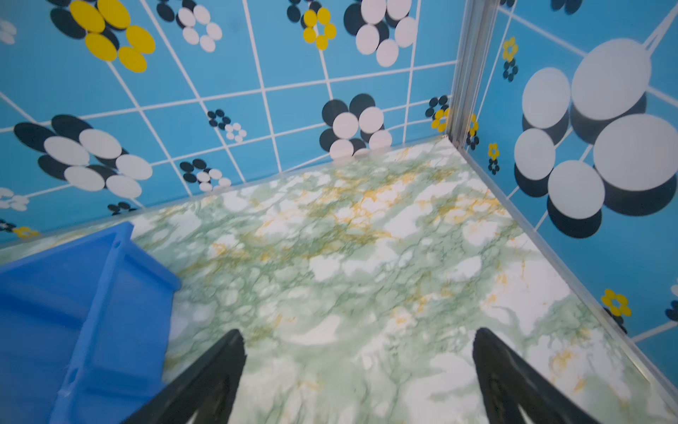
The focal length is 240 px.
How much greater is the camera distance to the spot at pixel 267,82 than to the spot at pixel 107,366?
around 19.8 cm
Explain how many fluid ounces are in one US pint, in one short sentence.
There are 16 US fluid ounces in one US pint.
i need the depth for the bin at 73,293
around 32.8 cm
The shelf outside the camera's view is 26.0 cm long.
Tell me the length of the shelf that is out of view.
26.0 cm
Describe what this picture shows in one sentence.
A blue plastic bin sits at the left of a green, white and yellow marbled surface, with blue flower-patterned walls behind it and two dark gripper fingers at the bottom edge.
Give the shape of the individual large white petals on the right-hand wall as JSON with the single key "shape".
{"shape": "oval"}
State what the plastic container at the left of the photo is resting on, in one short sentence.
The container is resting on a marble-patterned surface.
